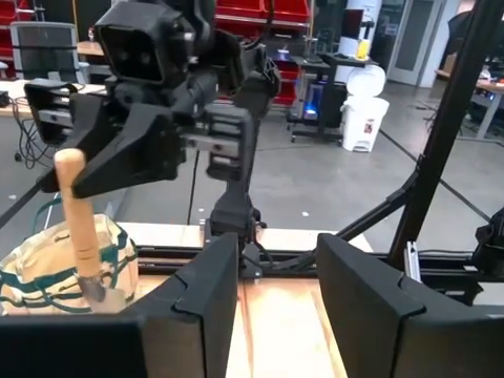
the wooden tool handle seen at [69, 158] offset left or right of the jaws (cm): 11.5 to the left
forward gap from the fingertips along the gripper's axis to the wooden tool handle (cm): 9.6
hand-cam up/down offset from the tool axis to the wooden tool handle (cm): 0.7 up
